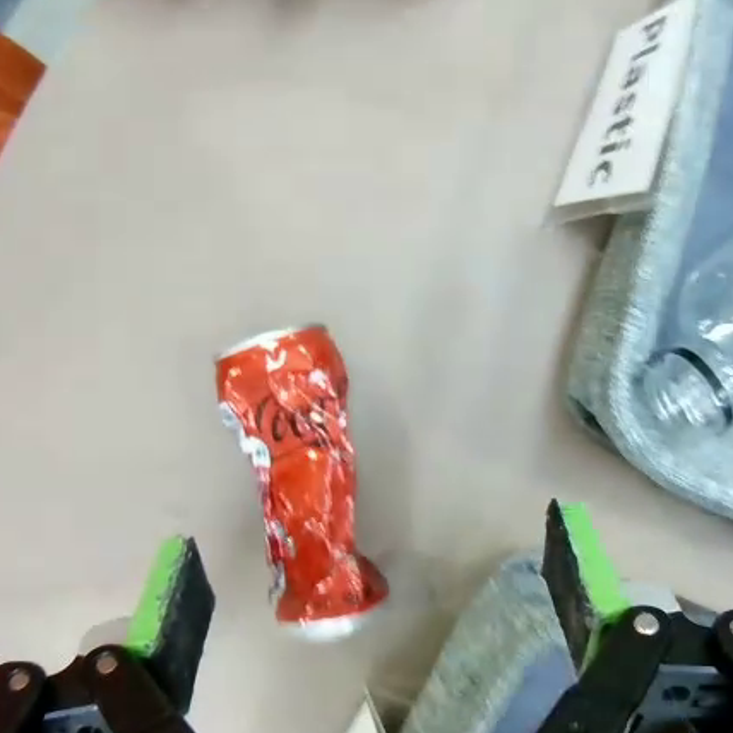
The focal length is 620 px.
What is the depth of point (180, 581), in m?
0.123
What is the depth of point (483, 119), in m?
0.287
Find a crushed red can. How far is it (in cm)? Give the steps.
Pixel: (283, 382)
Opposite edges: (272, 333), (330, 637)
Size in the image = √((330 - 272)² + (637 - 333)²) = 309 px
Actual size ≈ 12.5 cm
Depth = focal length · actual size / size in the image = 620 · 12.5 / 309 = 25.1 cm
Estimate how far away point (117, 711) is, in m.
0.085
